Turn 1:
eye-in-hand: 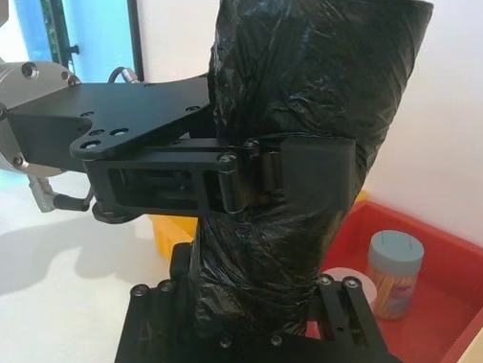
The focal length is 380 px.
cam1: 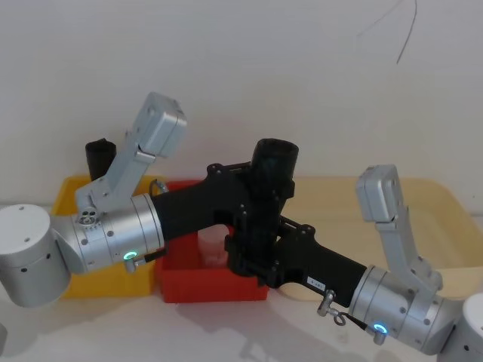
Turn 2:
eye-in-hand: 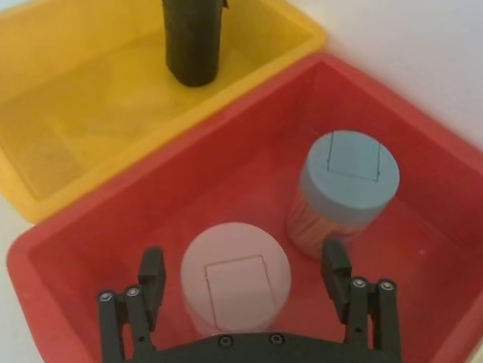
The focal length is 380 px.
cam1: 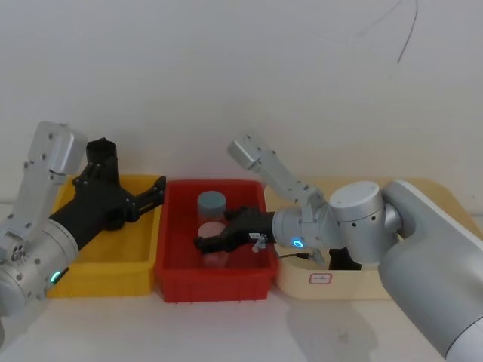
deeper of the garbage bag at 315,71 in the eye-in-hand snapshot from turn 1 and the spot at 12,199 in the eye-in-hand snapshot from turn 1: the spot at 12,199 in the eye-in-hand snapshot from turn 1
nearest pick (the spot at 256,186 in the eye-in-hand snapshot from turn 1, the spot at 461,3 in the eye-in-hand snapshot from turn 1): the spot at 256,186 in the eye-in-hand snapshot from turn 1
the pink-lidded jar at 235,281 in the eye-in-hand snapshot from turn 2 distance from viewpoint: 16 centimeters
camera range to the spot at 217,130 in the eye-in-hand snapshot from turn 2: 23 centimeters
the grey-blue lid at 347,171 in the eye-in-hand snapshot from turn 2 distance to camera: 20 centimeters
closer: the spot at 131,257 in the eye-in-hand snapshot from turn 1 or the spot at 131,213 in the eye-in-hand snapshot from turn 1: the spot at 131,213 in the eye-in-hand snapshot from turn 1
